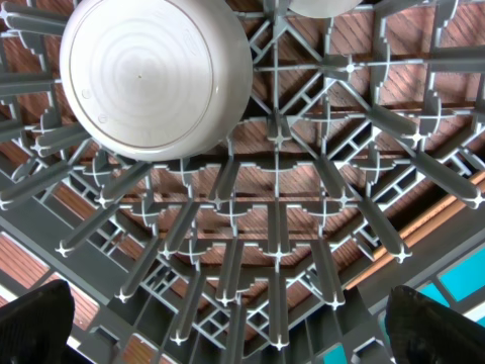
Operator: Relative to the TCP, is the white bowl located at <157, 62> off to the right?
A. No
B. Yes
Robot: A. No
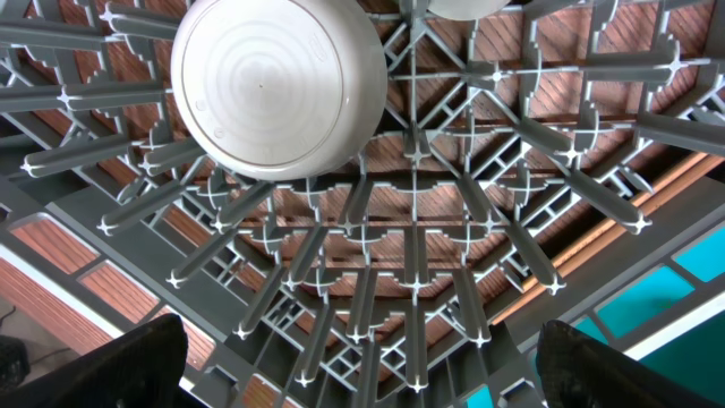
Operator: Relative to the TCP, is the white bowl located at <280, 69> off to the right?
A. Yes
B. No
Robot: B. No
